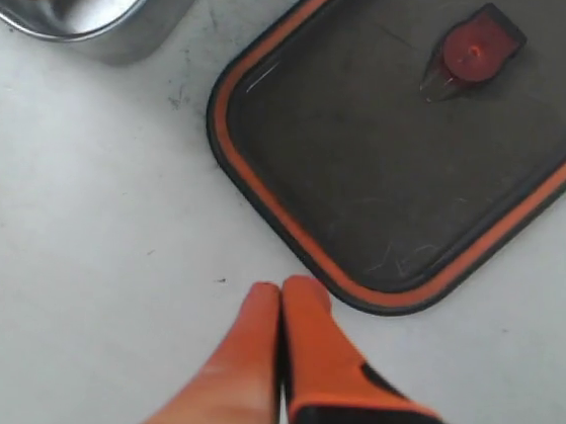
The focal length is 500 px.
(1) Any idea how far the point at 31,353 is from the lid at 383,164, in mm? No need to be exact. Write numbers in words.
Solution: two hundred millimetres
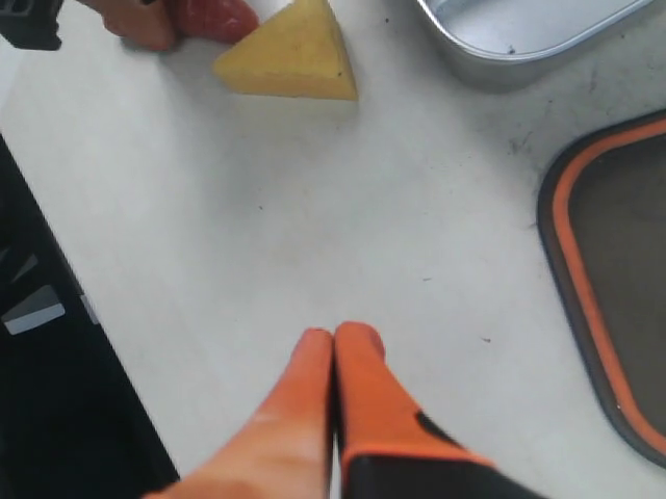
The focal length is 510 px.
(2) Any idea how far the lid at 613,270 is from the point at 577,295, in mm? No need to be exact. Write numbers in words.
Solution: twenty-two millimetres
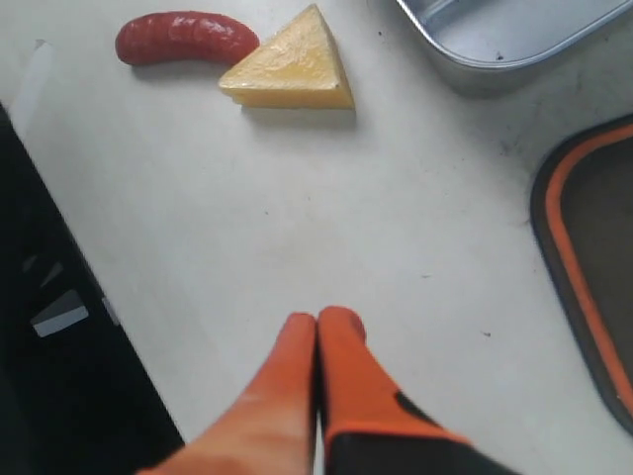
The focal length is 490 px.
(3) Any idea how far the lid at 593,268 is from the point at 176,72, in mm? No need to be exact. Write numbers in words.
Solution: two hundred sixty-three millimetres
